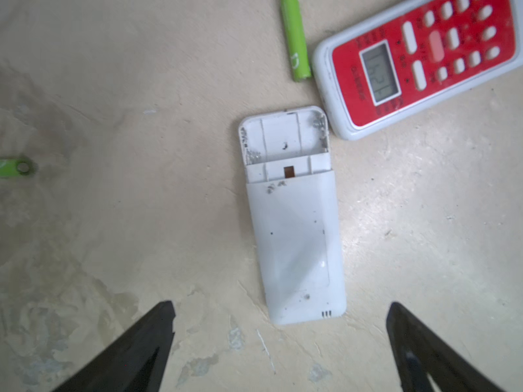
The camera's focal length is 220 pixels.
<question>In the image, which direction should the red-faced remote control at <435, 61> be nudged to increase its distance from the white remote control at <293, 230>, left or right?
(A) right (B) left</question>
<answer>(A) right</answer>
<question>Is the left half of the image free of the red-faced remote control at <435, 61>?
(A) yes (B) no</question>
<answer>(A) yes</answer>
